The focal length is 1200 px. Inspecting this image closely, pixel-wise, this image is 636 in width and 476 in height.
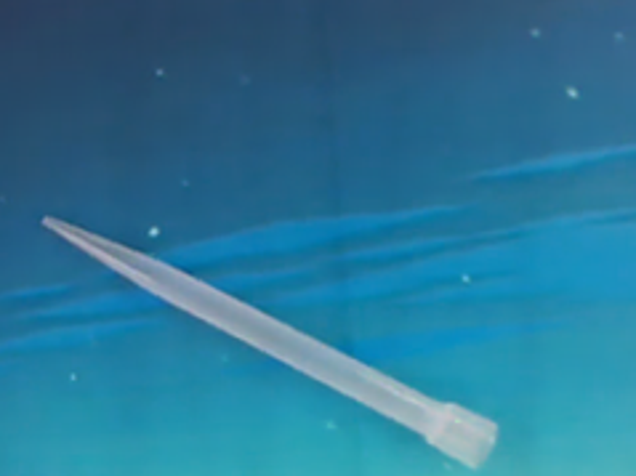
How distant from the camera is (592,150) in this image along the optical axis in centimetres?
37.6

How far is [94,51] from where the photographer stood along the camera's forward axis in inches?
14.43

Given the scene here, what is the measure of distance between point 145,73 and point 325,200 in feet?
0.22

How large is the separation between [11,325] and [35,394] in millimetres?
23

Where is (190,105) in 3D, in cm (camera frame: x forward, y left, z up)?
(36.8, 3.9, 4.0)

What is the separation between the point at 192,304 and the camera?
36.5 centimetres

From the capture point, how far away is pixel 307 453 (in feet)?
1.20

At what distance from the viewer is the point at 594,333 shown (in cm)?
37.4

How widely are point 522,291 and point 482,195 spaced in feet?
0.10

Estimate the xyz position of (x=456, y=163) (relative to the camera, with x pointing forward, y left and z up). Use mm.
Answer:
(373, -41, 22)

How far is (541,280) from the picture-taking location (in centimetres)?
37.4

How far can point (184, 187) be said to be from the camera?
36.7 cm

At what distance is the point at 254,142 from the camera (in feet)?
1.21

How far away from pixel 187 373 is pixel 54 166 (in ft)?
0.25

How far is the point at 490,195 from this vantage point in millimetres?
374

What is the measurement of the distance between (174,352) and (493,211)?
106 millimetres

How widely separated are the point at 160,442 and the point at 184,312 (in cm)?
4.1

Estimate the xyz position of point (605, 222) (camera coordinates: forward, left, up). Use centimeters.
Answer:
(37.6, -8.6, 0.4)
